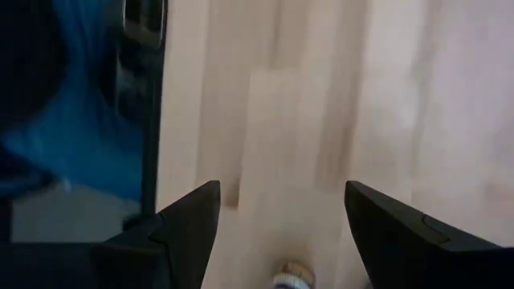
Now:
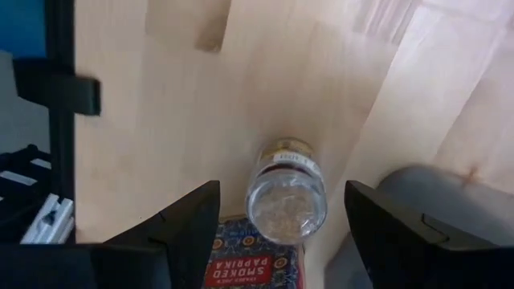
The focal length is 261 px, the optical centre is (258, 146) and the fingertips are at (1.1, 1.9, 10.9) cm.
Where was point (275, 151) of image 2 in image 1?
[276, 273]
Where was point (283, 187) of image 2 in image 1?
out of view
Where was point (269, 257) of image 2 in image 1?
out of view
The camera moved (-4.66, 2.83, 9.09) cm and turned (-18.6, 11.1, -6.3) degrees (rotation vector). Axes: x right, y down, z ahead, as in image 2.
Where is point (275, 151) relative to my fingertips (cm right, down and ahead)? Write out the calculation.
In image 1: (276, 273)
Lens distortion: small
Without the rotation = (276, 273) rotated by (18.6, -11.1, 6.3) degrees = (217, 179)
Parallax in x = 217 - 275 = -58 px
Pixels from centre = 217 - 258 = -41 px
Depth = (focal length × move right - pixels from centre × move ahead) / parallax = (261 × (-4.66) - (-41) × 9.09) / (-58) = (-1216.26 - (-372.69)) / (-58) = -843.57 / (-58) = 14.5 cm
Right of the camera = (x - centre x) × depth / focal length = (275 - 258) × 14.5 / 261 = 0.9 cm
Down from the camera = (y - centre y) × depth / focal length = (151 - 146) × 14.5 / 261 = 0.3 cm
From the fingertips = (right, down, depth) - fingertips = (0.9, 0.3, 14.5) - (1.1, 1.9, 10.9) = (-0.2, -1.6, 3.6) cm
Between the fingers? no
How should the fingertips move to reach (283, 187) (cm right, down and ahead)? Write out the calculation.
In image 1: out of view, so can't triangulate
Depth ≈ 12.0 cm
Right of the camera = (x - centre x) × depth / focal length = (283 - 258) × 12.0 / 261 = 1.1 cm
Down from the camera = (y - centre y) × depth / focal length = (187 - 146) × 12.0 / 261 = 1.9 cm
From the fingertips = (right, down, depth) - fingertips = (1.1, 1.9, 12.0) - (1.1, 1.9, 10.9) = (0.0, 0.0, 1.1) cm
Between the fingers? maybe
